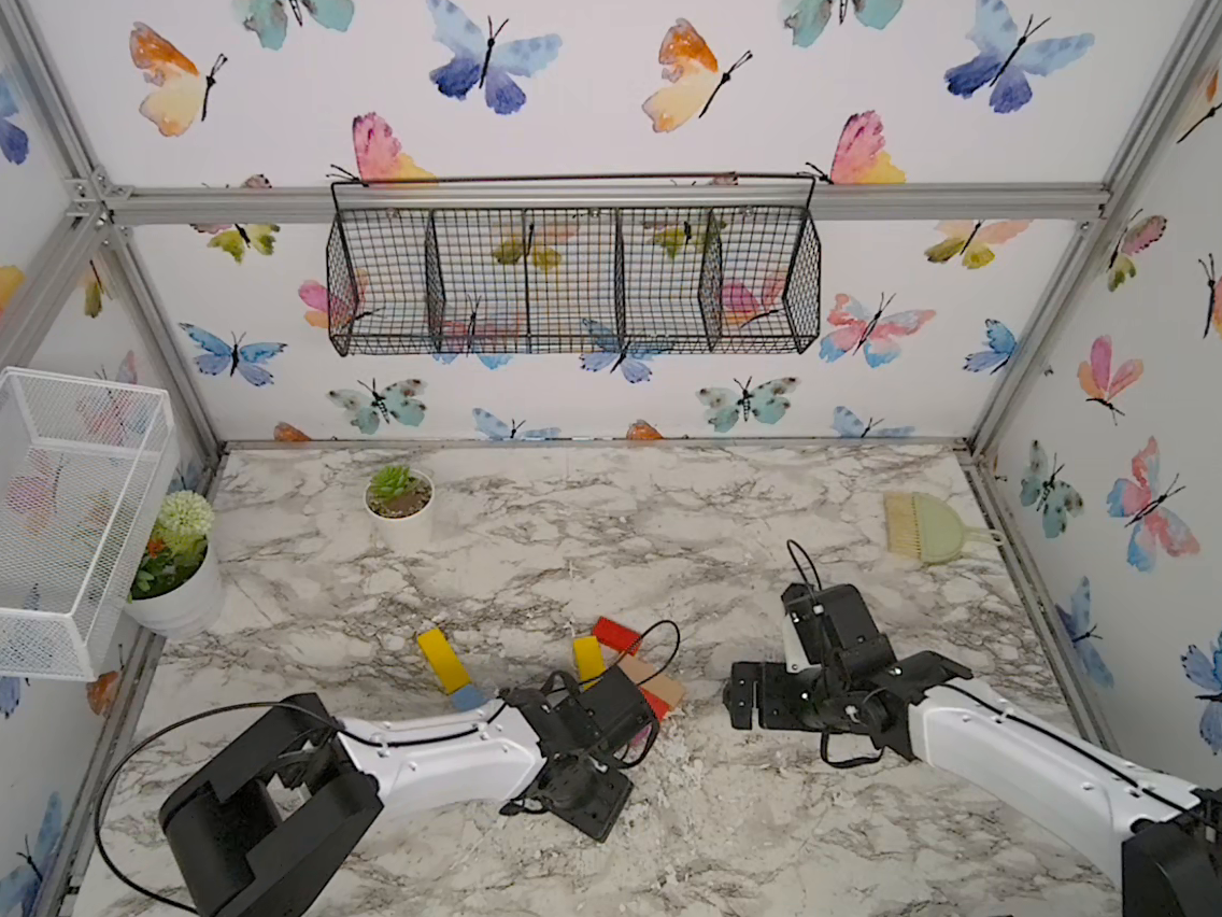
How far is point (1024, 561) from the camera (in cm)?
116.0
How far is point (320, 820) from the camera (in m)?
0.453
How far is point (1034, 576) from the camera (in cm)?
114.0
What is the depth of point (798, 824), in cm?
87.7
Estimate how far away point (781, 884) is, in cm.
84.0
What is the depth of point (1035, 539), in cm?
114.8
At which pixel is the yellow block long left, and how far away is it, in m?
(454, 677), 0.983 m
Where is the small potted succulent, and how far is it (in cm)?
(399, 497), 105.8 cm
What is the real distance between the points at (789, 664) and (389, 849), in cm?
46.0
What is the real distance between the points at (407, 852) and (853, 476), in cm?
80.6
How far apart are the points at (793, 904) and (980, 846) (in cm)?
21.6
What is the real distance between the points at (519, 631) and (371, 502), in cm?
25.5
